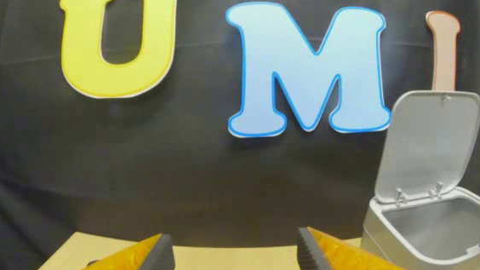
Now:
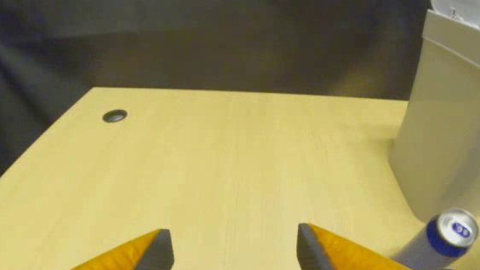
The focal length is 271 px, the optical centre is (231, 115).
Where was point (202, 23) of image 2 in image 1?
[166, 197]
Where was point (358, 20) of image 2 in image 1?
[314, 190]
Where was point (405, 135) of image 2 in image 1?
out of view
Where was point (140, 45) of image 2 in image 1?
[112, 211]
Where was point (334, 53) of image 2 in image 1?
[291, 221]
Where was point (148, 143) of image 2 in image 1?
out of view
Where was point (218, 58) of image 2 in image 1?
[183, 227]
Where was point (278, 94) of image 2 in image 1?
[241, 256]
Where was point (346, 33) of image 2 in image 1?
[302, 204]
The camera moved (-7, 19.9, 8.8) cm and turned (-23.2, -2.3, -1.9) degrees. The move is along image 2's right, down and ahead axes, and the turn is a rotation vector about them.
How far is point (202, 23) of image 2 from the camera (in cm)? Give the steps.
Same point in image 1: (166, 197)
Lens distortion: too large to triangulate
Estimated depth ≈ 59.6 cm
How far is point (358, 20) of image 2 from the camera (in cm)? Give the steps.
Same point in image 1: (314, 190)
Lens distortion: too large to triangulate
Estimated depth ≈ 52.8 cm
